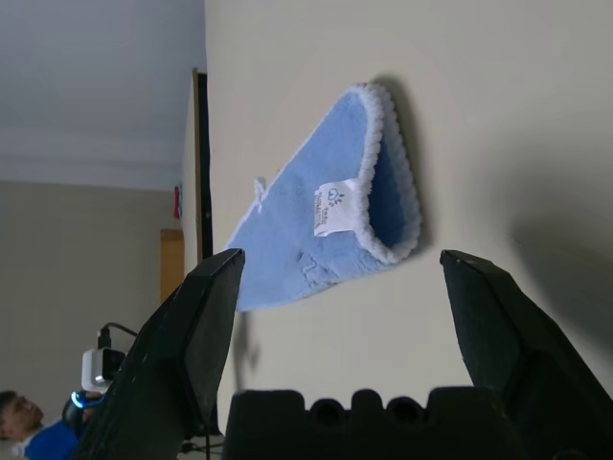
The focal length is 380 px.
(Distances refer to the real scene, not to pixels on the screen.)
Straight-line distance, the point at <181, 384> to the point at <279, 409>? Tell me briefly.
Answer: Somewhere around 2.4 cm.
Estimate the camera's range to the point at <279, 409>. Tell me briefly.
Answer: About 6.4 cm.
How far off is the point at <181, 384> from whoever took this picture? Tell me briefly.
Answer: About 7.7 cm.
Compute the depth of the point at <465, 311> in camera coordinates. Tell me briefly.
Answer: 10.5 cm.
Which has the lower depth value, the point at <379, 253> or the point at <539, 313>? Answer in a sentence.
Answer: It's the point at <539, 313>.
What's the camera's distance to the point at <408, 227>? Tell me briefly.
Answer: 18.3 cm.
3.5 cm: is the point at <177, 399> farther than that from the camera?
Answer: yes
